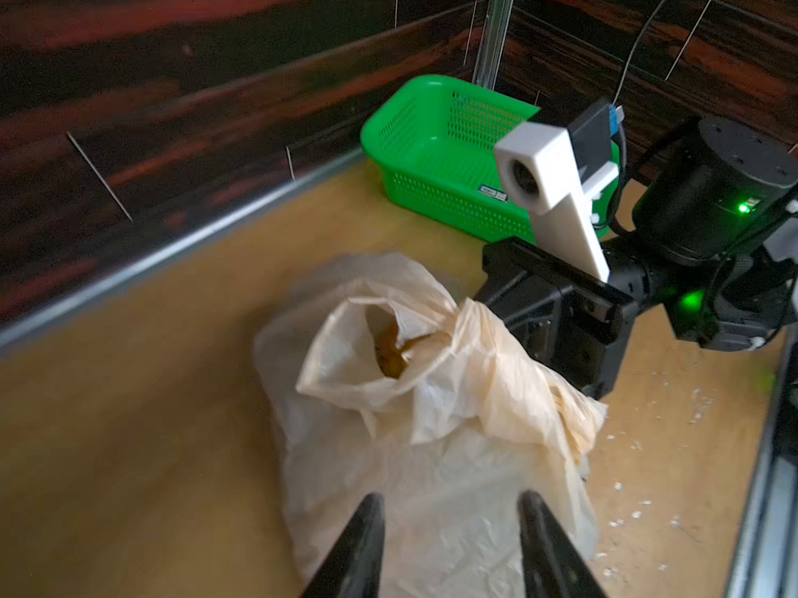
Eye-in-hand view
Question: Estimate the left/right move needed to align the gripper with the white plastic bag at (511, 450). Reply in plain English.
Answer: 35 millimetres to the right, more or less.

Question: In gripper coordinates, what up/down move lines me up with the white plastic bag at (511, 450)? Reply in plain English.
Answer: It's 60 millimetres down in the gripper's frame.

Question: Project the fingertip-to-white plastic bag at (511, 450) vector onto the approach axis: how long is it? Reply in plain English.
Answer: Something like 75 millimetres.

